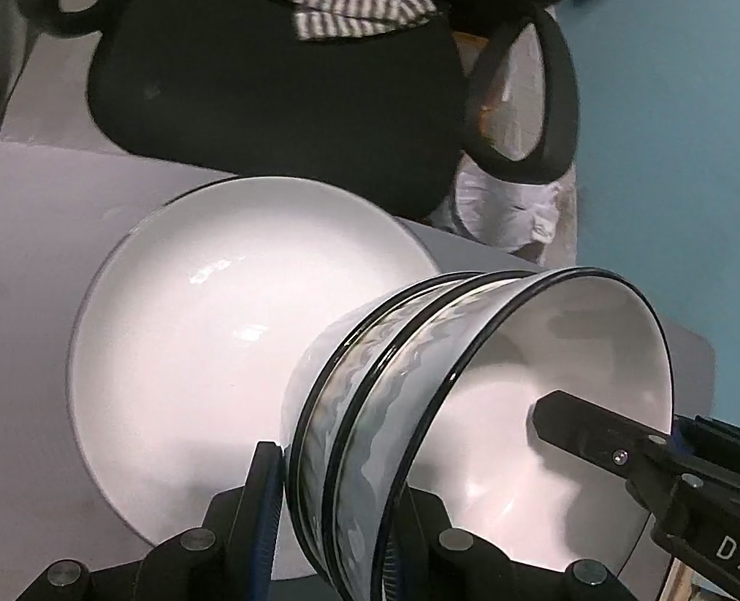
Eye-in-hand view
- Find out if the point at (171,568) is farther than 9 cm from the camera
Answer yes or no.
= no
